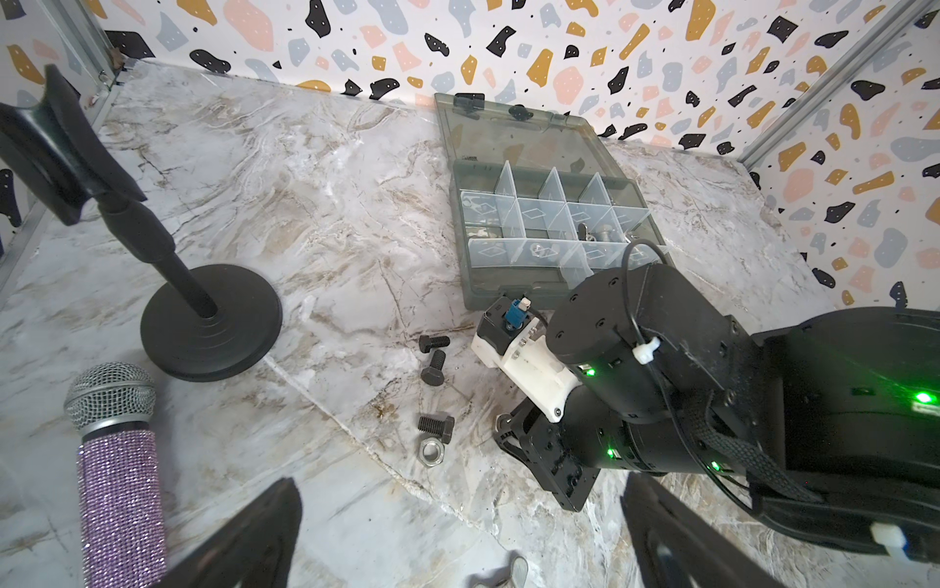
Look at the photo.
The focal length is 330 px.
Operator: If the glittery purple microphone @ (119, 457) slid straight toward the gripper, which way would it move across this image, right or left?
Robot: right
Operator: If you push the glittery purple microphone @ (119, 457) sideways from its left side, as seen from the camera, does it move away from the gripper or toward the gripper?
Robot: toward the gripper
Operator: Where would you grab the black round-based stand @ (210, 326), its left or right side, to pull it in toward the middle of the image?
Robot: right
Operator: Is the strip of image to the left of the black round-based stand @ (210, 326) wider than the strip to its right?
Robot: no
